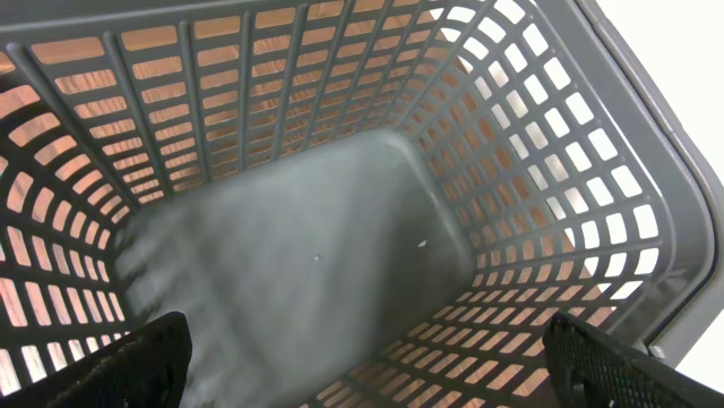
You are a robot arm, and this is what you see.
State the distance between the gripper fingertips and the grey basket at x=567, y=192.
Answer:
315 millimeters
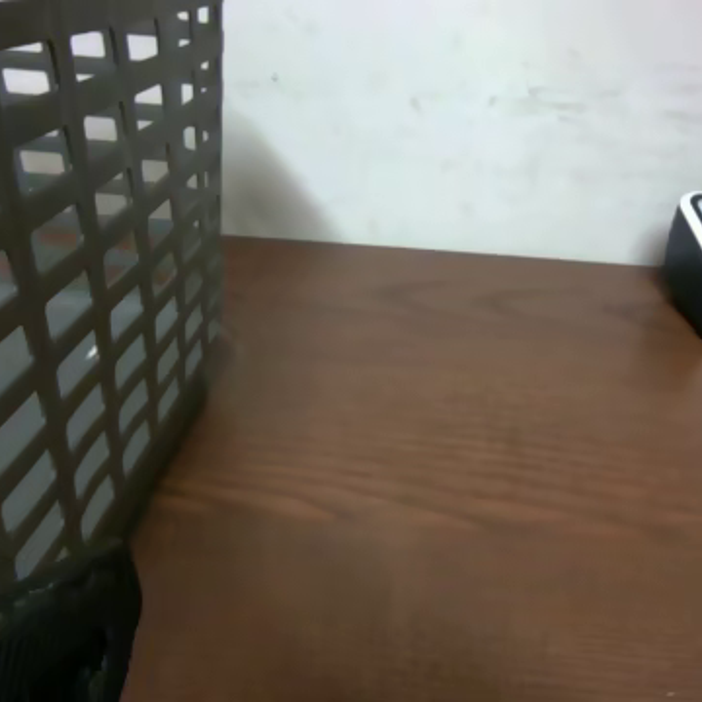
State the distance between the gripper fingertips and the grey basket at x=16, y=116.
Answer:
155 millimeters
